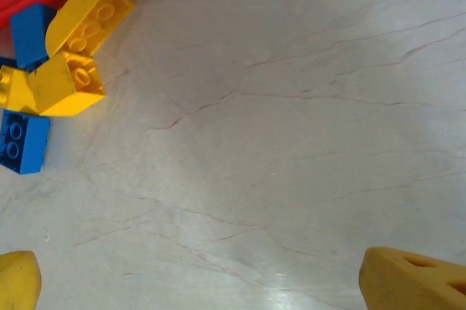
- For the small yellow lego at x=94, y=8 to end up horizontally centred in the image, which way sideways does it need to move?
- right
- Which way do we move the blue brick at x=22, y=147 to line it up with the gripper, right or left in the photo?
- right
- is the small yellow lego at x=94, y=8 down or up from the blue brick at x=22, y=147 in the frame
- up
